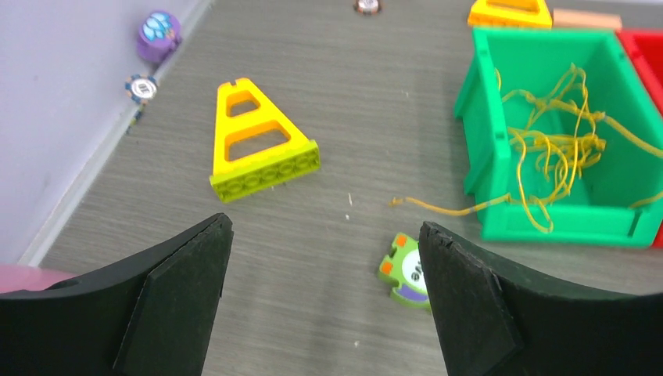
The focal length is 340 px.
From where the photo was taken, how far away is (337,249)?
0.917 ft

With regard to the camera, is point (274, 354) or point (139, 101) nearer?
point (274, 354)

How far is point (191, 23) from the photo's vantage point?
0.462 meters

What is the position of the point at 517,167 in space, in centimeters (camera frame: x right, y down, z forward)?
(16.7, -1.9, 30.2)

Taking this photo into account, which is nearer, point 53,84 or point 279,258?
point 279,258

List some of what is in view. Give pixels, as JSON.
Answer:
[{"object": "yellow cables", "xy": [555, 149]}]

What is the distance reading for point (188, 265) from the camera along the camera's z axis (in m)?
0.104

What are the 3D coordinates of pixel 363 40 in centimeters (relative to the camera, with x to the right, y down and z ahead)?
(3.9, -18.4, 41.9)

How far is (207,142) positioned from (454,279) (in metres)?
0.298

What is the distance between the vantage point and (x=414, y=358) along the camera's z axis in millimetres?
236

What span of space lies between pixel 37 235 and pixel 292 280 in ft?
0.886

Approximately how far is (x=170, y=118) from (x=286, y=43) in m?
0.168

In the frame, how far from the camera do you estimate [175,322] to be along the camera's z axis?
0.096 m

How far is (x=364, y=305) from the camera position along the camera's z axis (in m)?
0.256

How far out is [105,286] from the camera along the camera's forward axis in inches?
2.89

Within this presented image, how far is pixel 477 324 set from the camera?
92 millimetres

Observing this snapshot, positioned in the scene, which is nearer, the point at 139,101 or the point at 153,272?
the point at 153,272

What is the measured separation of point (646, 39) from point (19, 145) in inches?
22.55
